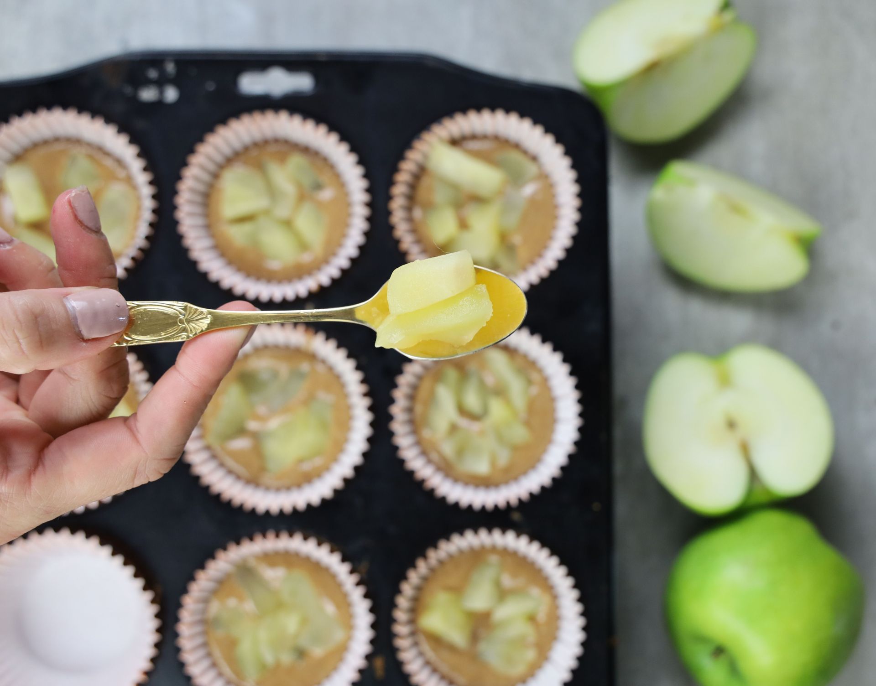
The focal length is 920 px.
Planning a pinch grasp on the green apple half at (735, 429): how wide is it? Answer in centimetres. Round it. Leave out the unit.

7

Planning a pinch grasp on the white paper cupcake liner at (237, 144): how wide is it? Answer in centimetres. Round it. Leave out the unit.

7

closest to cam between the gold spoon at (362, 313) and the green apple half at (735, 429)?

gold spoon

distance from camera to the white paper cupcake liner at (237, 144)? Answer in centimetres. Round it. Leave out the unit.

35

